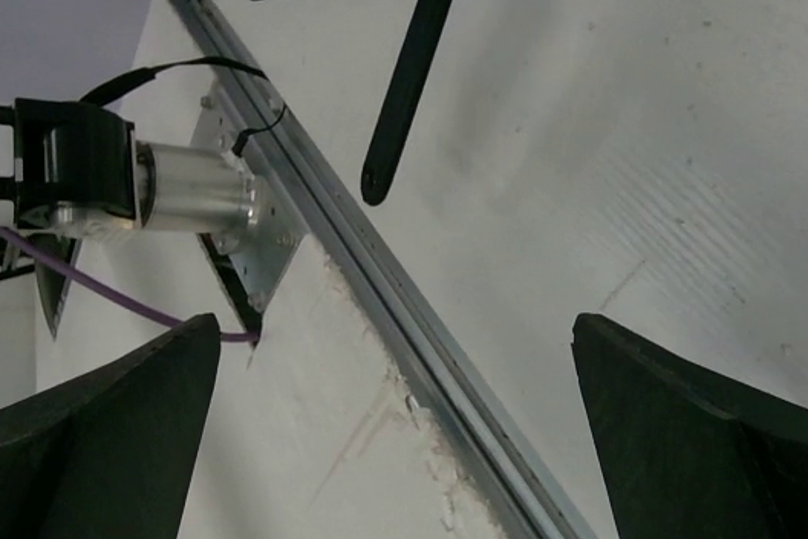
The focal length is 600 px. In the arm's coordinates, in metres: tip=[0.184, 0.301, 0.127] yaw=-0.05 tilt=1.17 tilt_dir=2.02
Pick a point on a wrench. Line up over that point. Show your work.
Wrench: pixel (409, 75)
Spot straight below the gripper: (650, 312)
Error right in the picture ≈ -0.058 m
Error up in the picture ≈ 0.095 m
Picture right, in the arm's axes = (cos(yaw), sin(yaw)) = (cos(-0.05), sin(-0.05)) = (0.999, -0.050)
Picture up, in the arm's axes = (-sin(yaw), cos(yaw)) = (0.050, 0.999)
Move = error right * picture right + error up * picture up = -0.058 * (0.999, -0.050) + 0.095 * (0.050, 0.999) = (-0.053, 0.098) m
Goal = tip + move = (0.184, 0.301) + (-0.053, 0.098) = (0.131, 0.399) m
Distance to move = sqrt((-0.053)^2 + 0.098^2) = 0.111 m
Already lined up (within 0.02 m)? 0.111 >= 0.02, so no
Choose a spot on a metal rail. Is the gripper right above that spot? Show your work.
Metal rail: pixel (409, 291)
Spot straight below the gripper: (650, 312)
Error right in the picture ≈ -0.140 m
Error up in the picture ≈ 0.010 m
Picture right, in the arm's axes = (cos(yaw), sin(yaw)) = (cos(-0.05), sin(-0.05)) = (0.999, -0.050)
Picture up, in the arm's axes = (-sin(yaw), cos(yaw)) = (0.050, 0.999)
Move = error right * picture right + error up * picture up = -0.140 * (0.999, -0.050) + 0.010 * (0.050, 0.999) = (-0.139, 0.017) m
Goal = tip + move = (0.184, 0.301) + (-0.139, 0.017) = (0.045, 0.318) m
Distance to move = sqrt((-0.139)^2 + 0.017^2) = 0.140 m
Lined up (within 0.02 m)? 0.140 >= 0.02, so no
